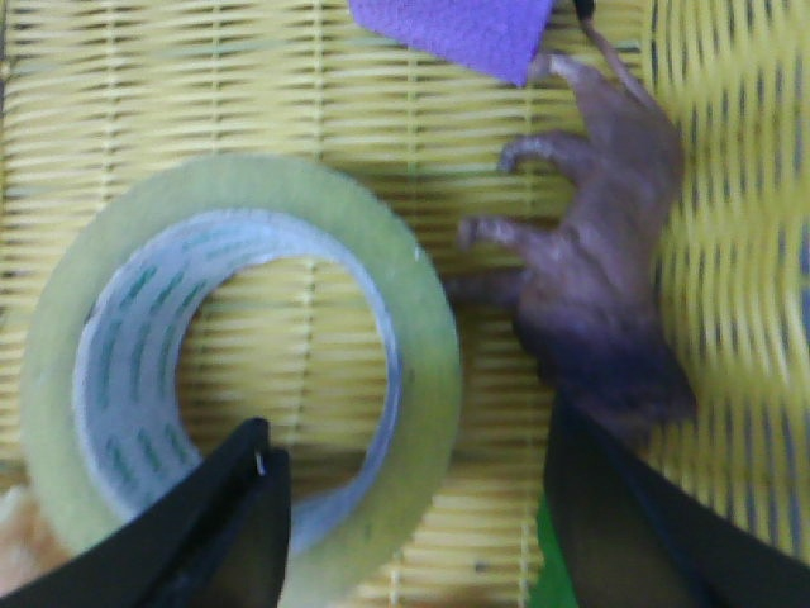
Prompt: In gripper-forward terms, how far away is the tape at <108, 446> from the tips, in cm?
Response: 3.8 centimetres

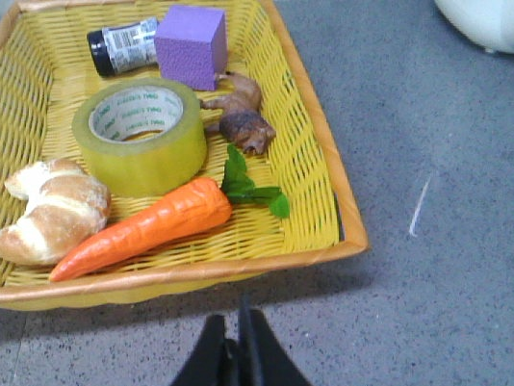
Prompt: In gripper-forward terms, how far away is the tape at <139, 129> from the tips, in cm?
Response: 37.2 centimetres

